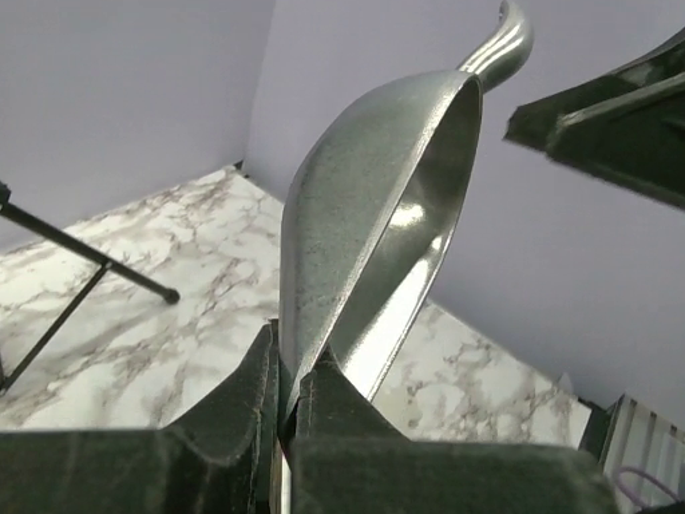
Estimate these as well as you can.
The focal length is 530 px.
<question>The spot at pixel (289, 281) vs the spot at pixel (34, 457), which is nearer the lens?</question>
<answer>the spot at pixel (34, 457)</answer>
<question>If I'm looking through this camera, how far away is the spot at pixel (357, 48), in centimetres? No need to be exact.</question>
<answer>78 cm</answer>
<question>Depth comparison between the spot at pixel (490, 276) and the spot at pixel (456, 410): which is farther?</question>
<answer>the spot at pixel (490, 276)</answer>
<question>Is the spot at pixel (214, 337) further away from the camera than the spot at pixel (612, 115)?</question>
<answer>yes</answer>
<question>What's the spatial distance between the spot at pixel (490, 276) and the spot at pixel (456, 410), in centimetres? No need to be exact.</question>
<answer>23 cm</answer>
